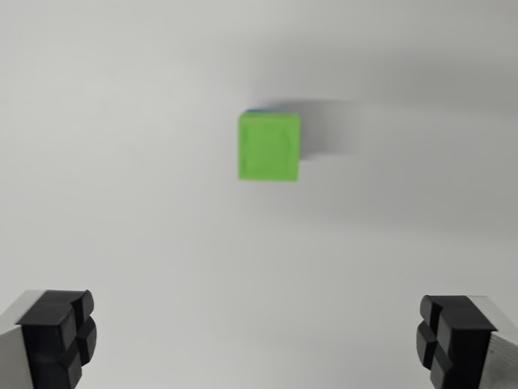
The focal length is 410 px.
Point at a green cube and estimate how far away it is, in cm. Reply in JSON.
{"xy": [269, 135], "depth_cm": 35.5}
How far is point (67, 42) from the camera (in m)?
0.433
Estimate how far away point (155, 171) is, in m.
0.471
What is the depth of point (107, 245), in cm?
49.8
